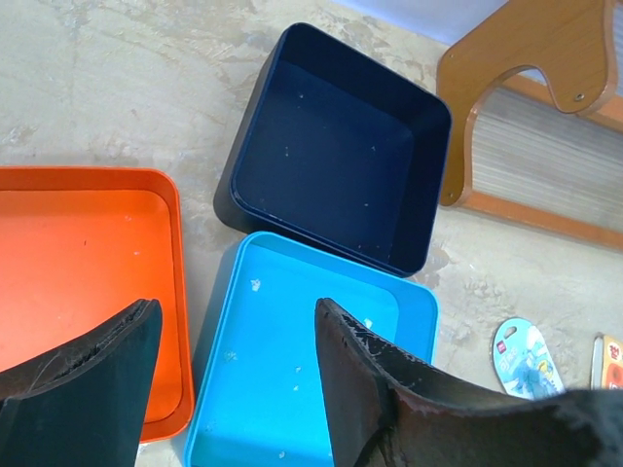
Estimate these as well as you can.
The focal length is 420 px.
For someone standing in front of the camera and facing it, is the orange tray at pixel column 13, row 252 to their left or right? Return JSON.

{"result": "right"}

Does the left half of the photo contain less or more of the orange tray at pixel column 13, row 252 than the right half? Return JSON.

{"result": "more"}

